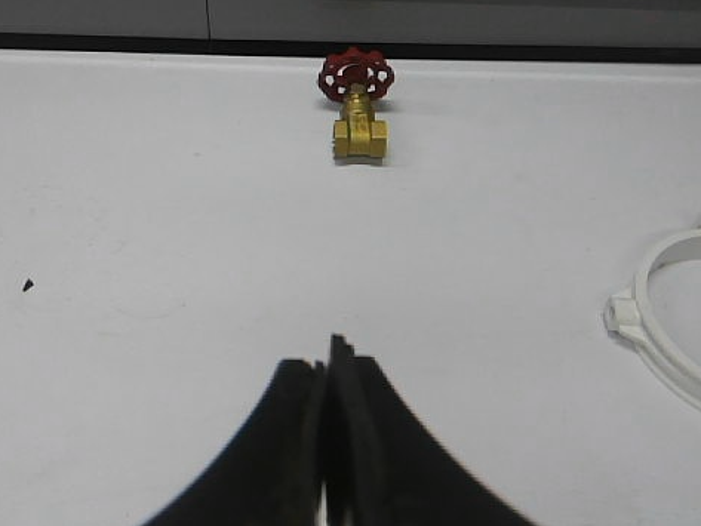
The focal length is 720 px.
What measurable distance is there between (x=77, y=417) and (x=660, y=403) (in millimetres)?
286

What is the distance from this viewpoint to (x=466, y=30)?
1.813ft

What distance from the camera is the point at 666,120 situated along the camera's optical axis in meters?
0.53

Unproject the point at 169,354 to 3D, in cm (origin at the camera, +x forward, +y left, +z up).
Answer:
(37.2, 9.3, -4.7)

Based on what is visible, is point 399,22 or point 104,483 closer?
point 104,483

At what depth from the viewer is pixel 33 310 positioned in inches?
15.09

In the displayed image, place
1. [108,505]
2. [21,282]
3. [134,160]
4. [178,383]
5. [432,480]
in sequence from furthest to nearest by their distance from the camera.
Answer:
[134,160]
[21,282]
[178,383]
[108,505]
[432,480]

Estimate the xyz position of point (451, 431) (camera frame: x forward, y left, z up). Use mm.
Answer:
(356, -48, -81)

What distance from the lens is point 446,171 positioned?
1.572 ft

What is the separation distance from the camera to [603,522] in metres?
0.33

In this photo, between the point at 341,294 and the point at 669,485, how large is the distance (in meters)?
0.18

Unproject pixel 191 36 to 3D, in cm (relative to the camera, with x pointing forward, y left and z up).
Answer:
(54.7, 12.1, 17.3)

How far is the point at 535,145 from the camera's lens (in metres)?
0.50

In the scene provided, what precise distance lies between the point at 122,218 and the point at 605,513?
301 mm

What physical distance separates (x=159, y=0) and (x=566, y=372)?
375mm

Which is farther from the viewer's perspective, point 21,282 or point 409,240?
point 409,240

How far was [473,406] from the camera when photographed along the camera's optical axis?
0.37 metres

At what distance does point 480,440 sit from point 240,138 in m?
0.26

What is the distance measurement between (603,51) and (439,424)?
36.1cm

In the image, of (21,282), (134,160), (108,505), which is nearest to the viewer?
(108,505)

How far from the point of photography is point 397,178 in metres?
0.47

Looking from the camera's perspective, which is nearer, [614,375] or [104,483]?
[104,483]

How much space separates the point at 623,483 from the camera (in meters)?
0.34
